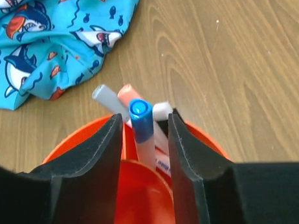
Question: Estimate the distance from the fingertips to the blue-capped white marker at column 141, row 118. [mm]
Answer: 19 millimetres.

